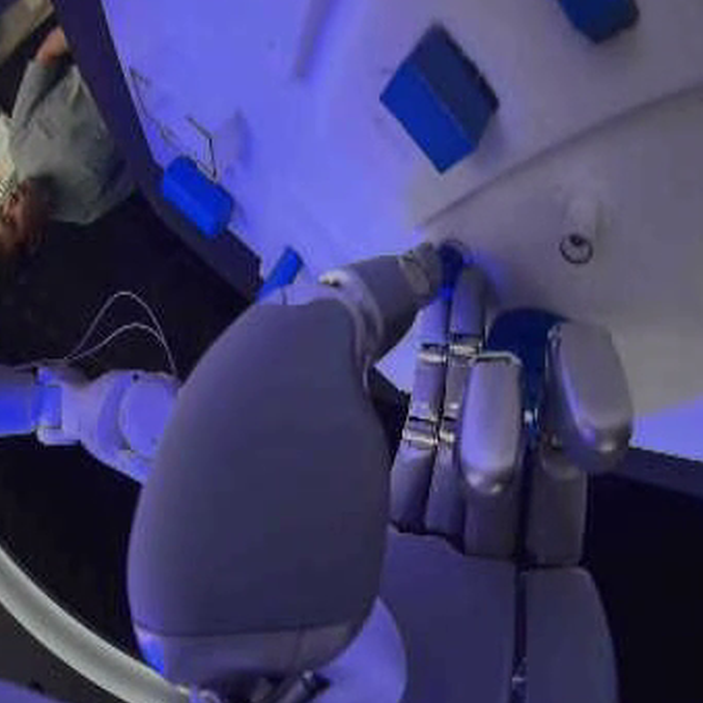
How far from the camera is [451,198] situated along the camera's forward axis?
90mm

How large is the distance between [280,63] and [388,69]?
0.142ft

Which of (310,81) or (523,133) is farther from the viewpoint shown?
(310,81)

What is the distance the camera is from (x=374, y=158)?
0.325ft

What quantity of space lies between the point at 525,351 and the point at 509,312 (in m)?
0.018

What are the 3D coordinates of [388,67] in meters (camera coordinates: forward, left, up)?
(0.065, -0.010, 0.065)

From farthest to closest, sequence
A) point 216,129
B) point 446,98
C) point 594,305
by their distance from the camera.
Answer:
1. point 216,129
2. point 594,305
3. point 446,98

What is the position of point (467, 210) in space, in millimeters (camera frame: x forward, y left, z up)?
(93, -42, 41)

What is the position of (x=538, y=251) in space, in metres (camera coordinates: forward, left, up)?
(0.084, -0.065, 0.029)

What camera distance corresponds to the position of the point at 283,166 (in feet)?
0.459

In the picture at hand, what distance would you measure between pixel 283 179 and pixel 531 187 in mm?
129

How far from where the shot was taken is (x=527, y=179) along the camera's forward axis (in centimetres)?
6.8

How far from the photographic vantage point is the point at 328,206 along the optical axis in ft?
0.472

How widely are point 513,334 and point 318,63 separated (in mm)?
117

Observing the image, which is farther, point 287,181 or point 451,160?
point 287,181

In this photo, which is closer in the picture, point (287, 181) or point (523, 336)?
point (523, 336)

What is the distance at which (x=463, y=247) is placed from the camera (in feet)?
0.355

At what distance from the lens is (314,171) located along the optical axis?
0.128 meters

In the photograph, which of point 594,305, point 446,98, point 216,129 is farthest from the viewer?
point 216,129

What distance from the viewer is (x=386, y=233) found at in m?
0.132

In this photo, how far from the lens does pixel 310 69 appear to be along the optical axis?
0.268 feet

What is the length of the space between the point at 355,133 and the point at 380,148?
0.011 metres

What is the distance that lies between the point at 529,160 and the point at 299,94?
0.281 ft
